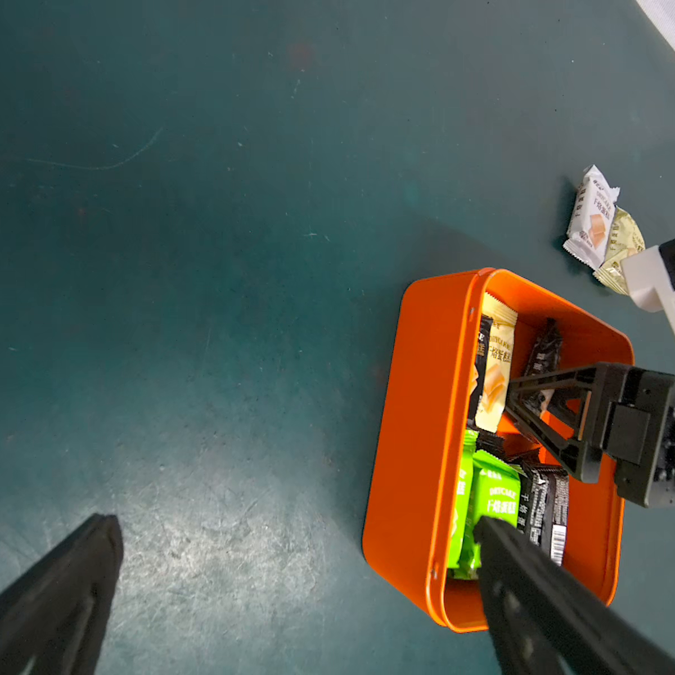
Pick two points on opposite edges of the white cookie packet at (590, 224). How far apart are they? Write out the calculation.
True size ~ 8.1 cm
Edge pixels: (581, 261), (604, 176)
Size in pixels = sqrt((604 - 581)**2 + (261 - 176)**2) = 88 px
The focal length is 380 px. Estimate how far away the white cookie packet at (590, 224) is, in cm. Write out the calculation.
Depth = focal length * true size / size in pixels = 380 * 8.1 / 88 = 35.0 cm
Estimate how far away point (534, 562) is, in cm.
7.8
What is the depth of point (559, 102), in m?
0.343
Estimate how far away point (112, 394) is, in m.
0.169
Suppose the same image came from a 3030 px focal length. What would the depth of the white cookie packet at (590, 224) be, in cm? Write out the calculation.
Depth = focal length * true size / size in pixels = 3030 * 8.1 / 88 = 278.9 cm
